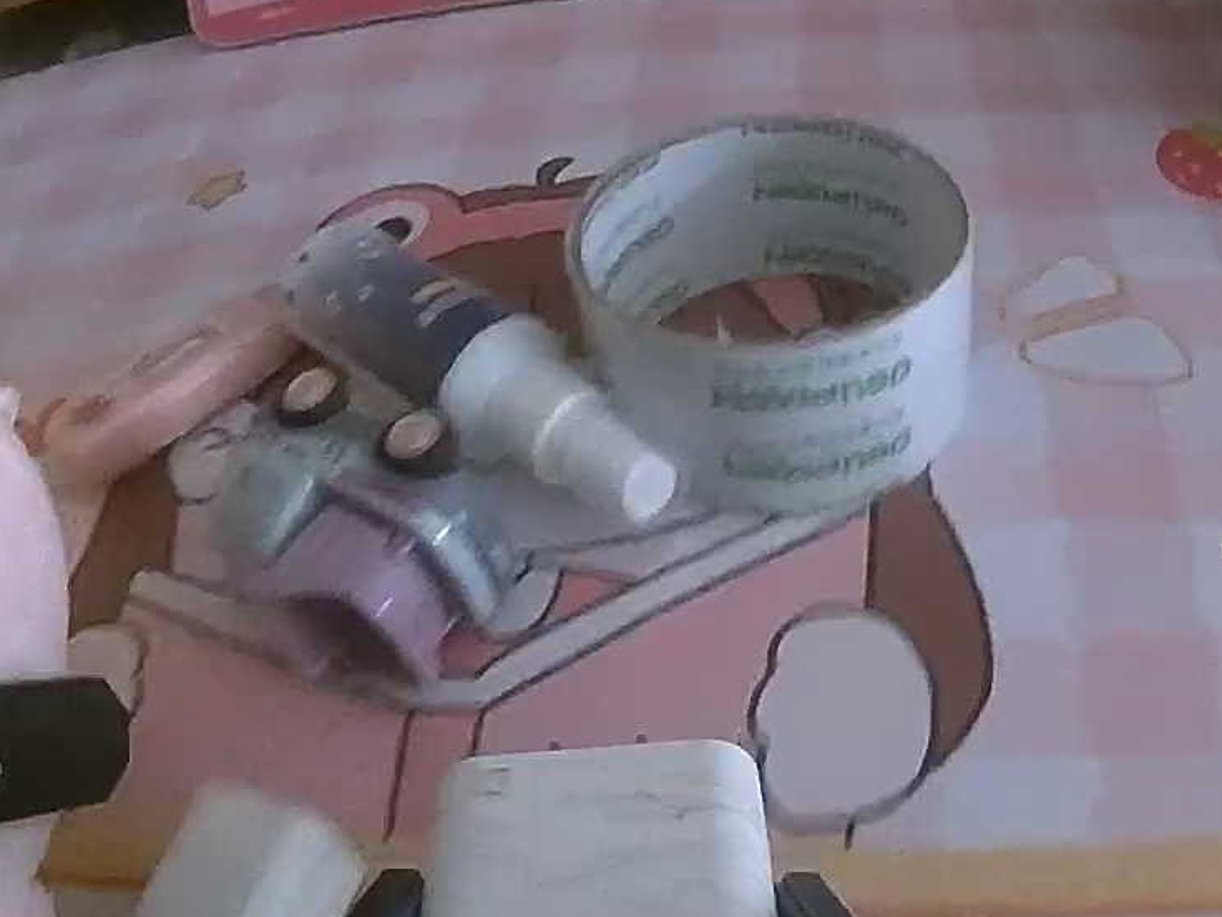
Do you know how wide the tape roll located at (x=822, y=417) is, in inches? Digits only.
3.0
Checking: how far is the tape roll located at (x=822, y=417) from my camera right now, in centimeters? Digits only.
22.6
